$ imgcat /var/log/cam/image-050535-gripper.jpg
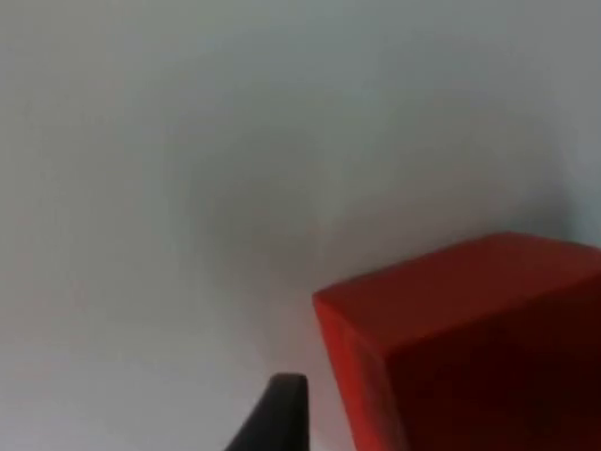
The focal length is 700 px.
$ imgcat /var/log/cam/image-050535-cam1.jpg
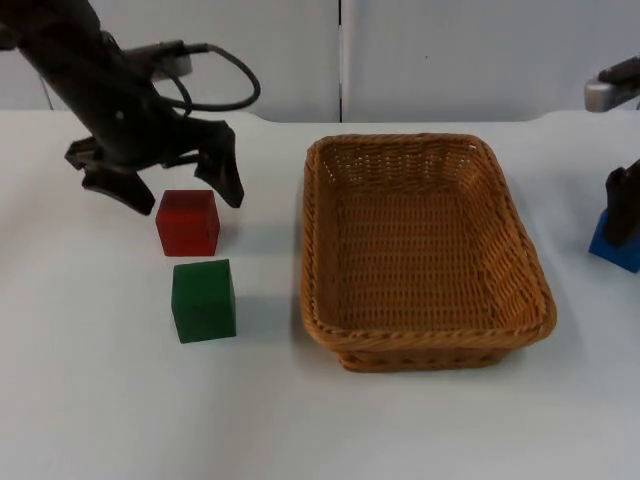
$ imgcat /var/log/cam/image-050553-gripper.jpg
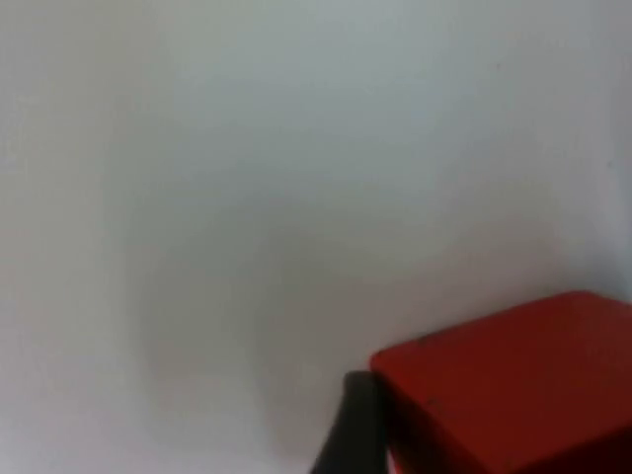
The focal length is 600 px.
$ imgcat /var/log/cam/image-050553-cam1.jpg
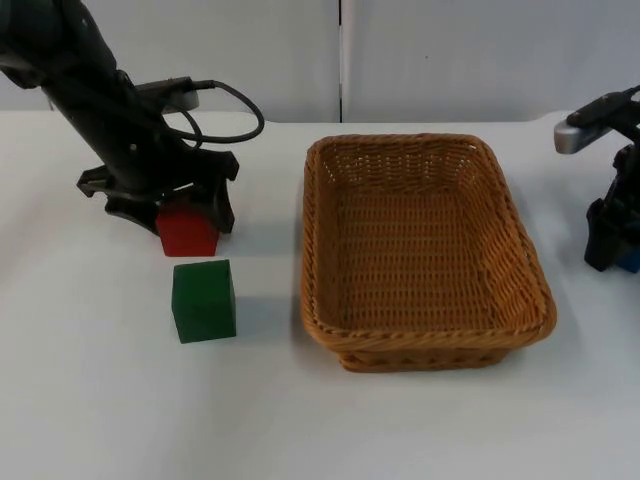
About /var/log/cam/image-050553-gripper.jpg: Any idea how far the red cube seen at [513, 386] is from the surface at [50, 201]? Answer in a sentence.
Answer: The red cube seen at [513, 386] and the surface at [50, 201] sit about 8.0 centimetres from each other.
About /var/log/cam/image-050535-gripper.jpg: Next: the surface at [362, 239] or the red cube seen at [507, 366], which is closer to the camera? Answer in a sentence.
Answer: Between the surface at [362, 239] and the red cube seen at [507, 366], the one closer to the camera is the red cube seen at [507, 366].
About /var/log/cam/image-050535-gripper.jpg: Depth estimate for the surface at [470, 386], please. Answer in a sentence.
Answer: Along the camera's viewing axis, the surface at [470, 386] is 11.4 centimetres out.
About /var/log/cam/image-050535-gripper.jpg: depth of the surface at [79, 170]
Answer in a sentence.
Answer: The camera sees the surface at [79, 170] at a depth of 14.8 centimetres.
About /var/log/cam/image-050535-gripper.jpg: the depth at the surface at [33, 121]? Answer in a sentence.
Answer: The surface at [33, 121] lies at roughly 14.6 centimetres from the camera.
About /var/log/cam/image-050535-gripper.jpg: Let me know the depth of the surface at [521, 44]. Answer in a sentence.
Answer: The range from the camera to the surface at [521, 44] is 16.8 centimetres.
